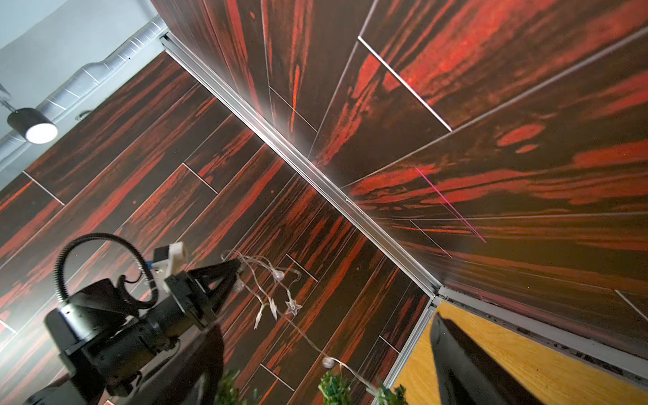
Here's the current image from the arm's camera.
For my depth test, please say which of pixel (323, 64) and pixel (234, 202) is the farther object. Pixel (234, 202).
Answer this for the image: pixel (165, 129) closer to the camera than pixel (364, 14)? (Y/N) N.
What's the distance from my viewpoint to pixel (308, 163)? 64.6 cm.
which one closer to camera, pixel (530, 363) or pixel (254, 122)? Pixel (530, 363).
